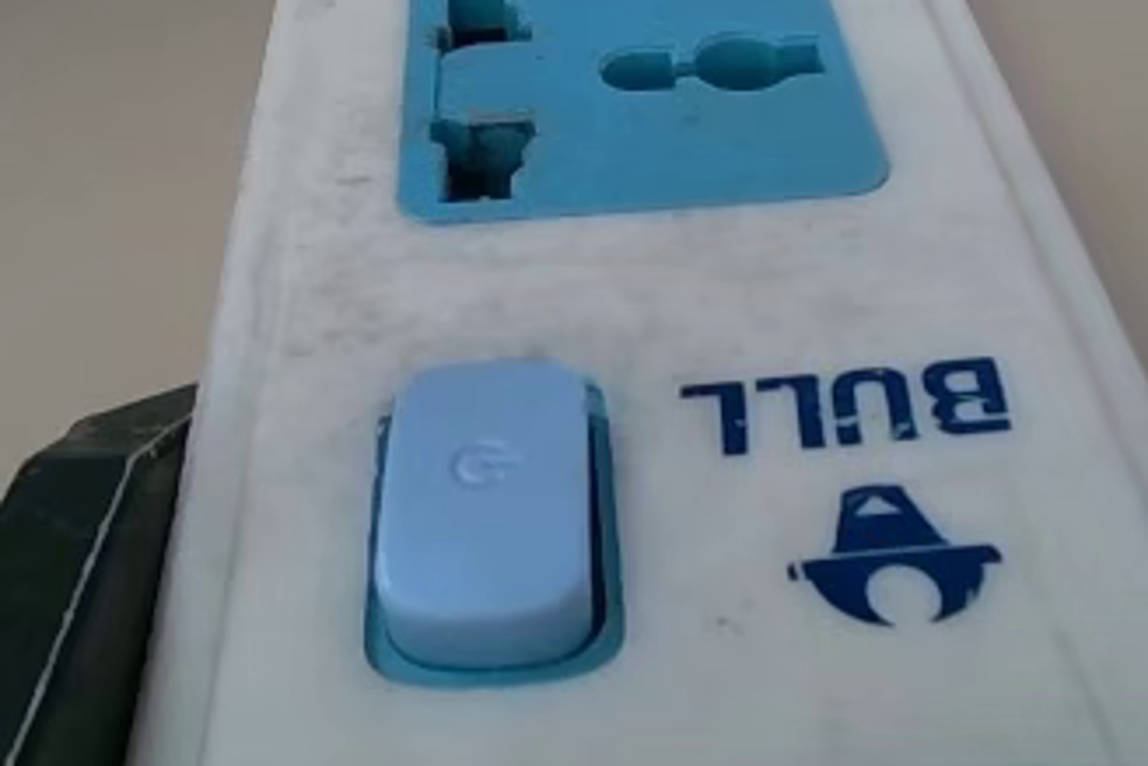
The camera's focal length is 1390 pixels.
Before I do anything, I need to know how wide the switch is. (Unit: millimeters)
10 mm
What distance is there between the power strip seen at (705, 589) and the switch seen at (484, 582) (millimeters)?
11 mm
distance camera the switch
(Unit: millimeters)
65 mm
